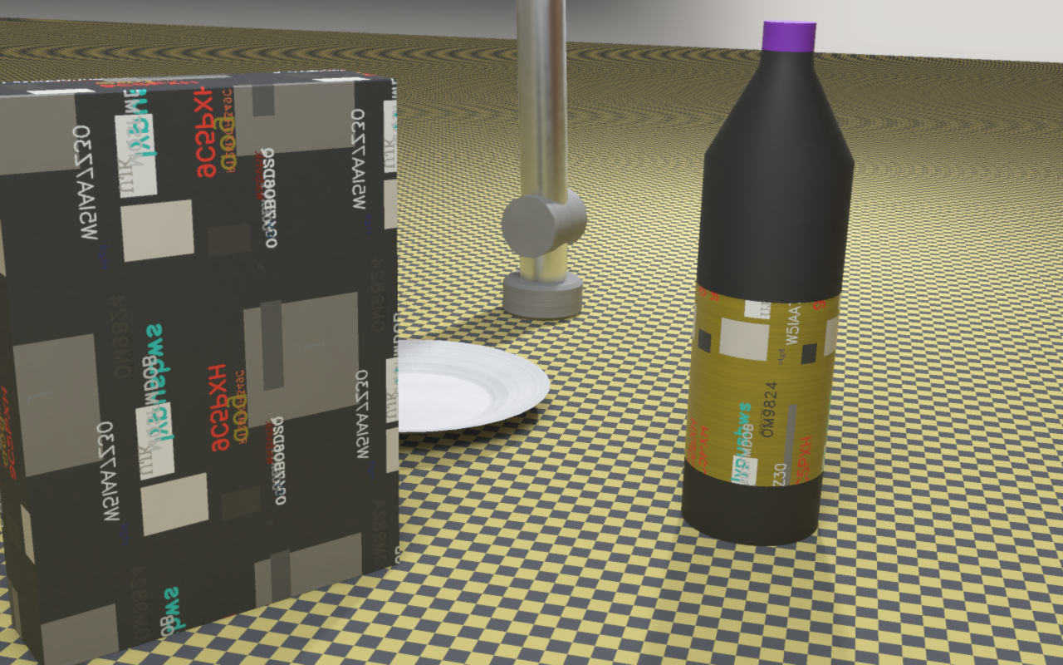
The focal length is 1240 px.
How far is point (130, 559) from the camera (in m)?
0.623
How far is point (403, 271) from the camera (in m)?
1.400
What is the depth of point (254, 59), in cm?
400.6
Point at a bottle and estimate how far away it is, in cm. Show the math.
Location: (767, 302)
Edge pixels: (744, 545), (792, 21)
Size in the image = sqrt((792 - 744)^2 + (545 - 21)^2) = 526 px
Physical size ≈ 31.3 cm
Distance = focal length * physical size / size in the image = 1240 * 31.3 / 526 = 73.8 cm
